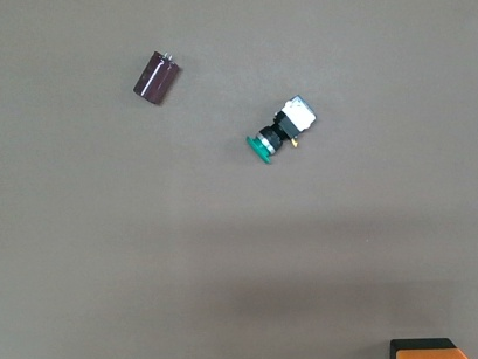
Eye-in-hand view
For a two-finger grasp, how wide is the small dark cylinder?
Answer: approx. 1.2 inches
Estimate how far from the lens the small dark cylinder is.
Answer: approx. 19.8 inches
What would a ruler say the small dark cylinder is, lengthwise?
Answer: approx. 2.1 inches
